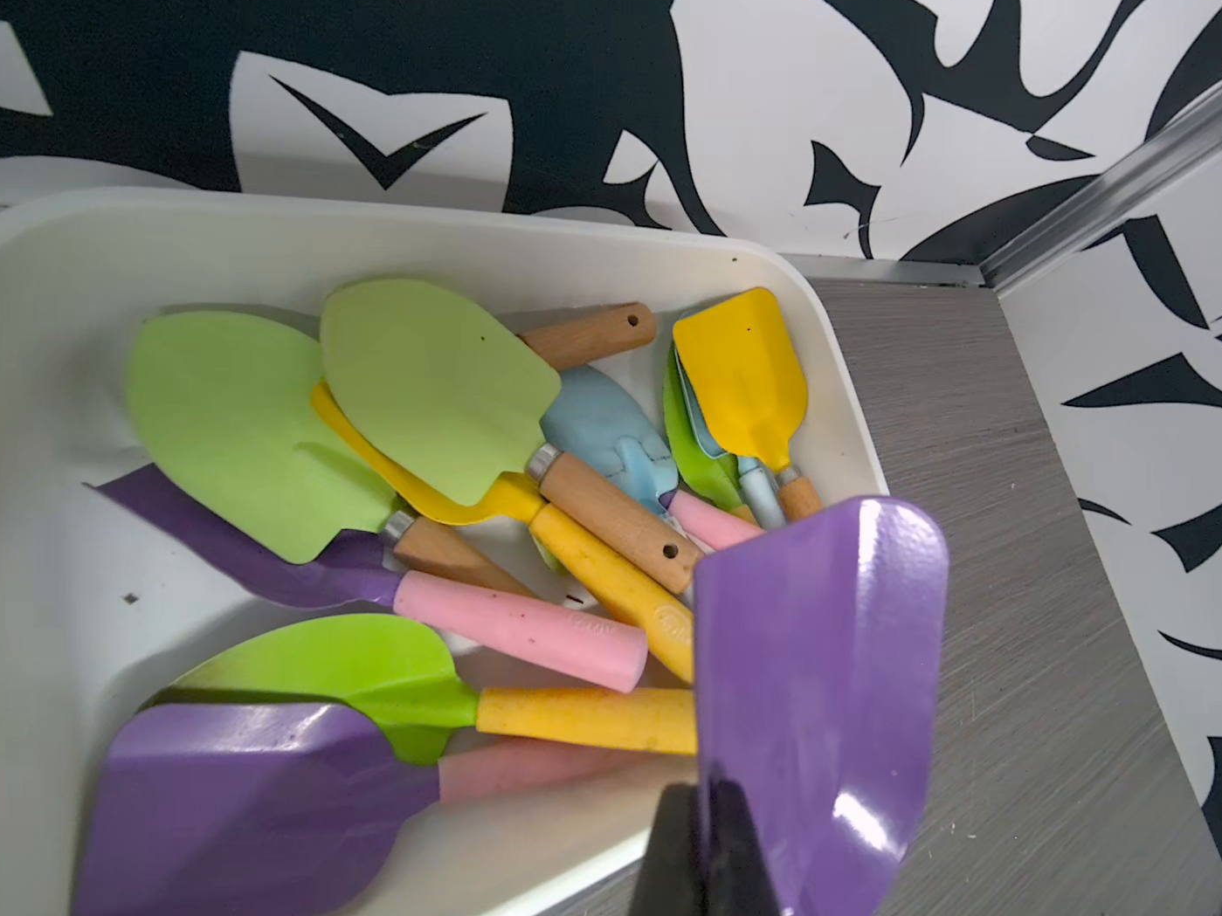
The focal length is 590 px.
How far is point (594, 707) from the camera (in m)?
0.239
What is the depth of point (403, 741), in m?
0.235
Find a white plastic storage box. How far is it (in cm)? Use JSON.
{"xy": [67, 610], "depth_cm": 19.2}
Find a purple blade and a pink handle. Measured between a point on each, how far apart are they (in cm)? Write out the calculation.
Purple blade: pixel (253, 803), depth ≈ 20.1 cm
Pink handle: pixel (591, 647), depth ≈ 23.2 cm
Offset across the image ≈ 11.9 cm
Depth offset = 23.2 - 20.1 = 3.1 cm
Total distance = √(offset across the image² + depth offset²) = √(11.9² + 3.1²) = 12.3 cm
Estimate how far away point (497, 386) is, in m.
0.256
